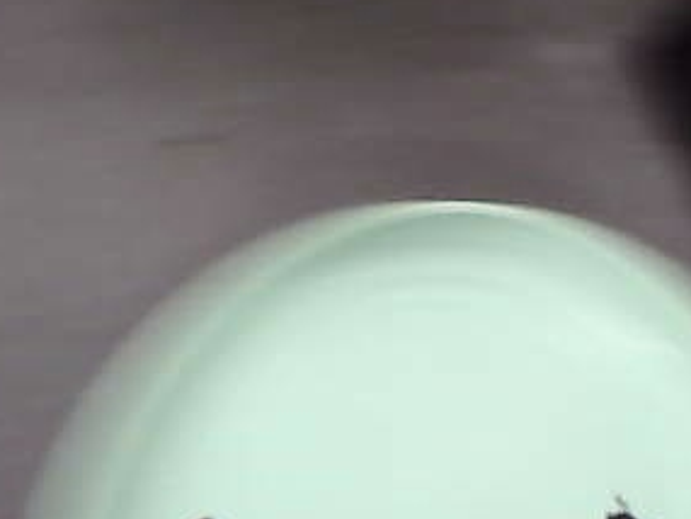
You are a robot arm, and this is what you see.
Question: At which pixel can you see the green plate, and how far away, in centimetres?
Answer: (x=415, y=367), 28.3 centimeters

